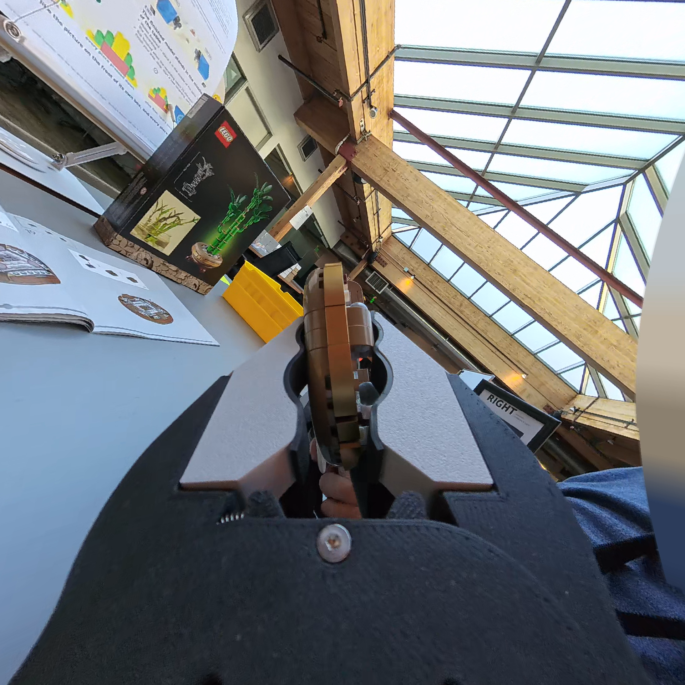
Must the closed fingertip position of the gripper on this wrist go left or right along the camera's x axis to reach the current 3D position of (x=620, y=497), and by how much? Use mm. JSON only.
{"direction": "right", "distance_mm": 250}

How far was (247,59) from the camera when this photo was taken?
3.918m

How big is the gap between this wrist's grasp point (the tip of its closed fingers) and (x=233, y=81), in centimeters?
559.5

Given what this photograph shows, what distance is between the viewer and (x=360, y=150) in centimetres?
482.5

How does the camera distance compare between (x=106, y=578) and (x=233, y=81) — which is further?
(x=233, y=81)

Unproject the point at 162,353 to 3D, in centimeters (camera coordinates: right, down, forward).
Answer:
(-19.8, 1.2, 31.7)

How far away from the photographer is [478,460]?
0.222 ft

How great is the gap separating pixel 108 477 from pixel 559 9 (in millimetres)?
5575

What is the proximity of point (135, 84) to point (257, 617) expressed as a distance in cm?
63.9

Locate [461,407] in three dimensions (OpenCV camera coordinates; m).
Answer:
(0.034, 0.018, 0.081)

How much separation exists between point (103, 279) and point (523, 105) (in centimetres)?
623.6

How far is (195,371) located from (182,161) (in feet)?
1.007

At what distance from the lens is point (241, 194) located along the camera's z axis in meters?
0.499

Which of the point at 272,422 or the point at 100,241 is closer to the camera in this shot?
the point at 272,422

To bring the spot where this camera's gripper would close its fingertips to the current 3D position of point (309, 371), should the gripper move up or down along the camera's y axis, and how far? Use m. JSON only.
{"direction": "down", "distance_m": 0.025}

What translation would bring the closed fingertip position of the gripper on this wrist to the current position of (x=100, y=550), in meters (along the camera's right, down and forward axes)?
(-0.044, 0.053, -0.100)

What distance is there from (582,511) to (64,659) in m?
0.358

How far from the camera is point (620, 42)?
3391 mm

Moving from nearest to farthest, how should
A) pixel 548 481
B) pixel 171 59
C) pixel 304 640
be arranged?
1. pixel 304 640
2. pixel 548 481
3. pixel 171 59

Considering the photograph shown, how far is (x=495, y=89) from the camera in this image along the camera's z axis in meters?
4.291

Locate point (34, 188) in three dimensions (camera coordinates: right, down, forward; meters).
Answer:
(-0.412, -0.206, 0.384)

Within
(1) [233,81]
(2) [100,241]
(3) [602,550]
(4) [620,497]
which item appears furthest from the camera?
(1) [233,81]

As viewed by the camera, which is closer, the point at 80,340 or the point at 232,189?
the point at 80,340

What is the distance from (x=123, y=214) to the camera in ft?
1.372

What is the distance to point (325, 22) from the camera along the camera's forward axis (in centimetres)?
364.5

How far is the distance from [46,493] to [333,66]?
571.0 centimetres

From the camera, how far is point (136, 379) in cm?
25.3
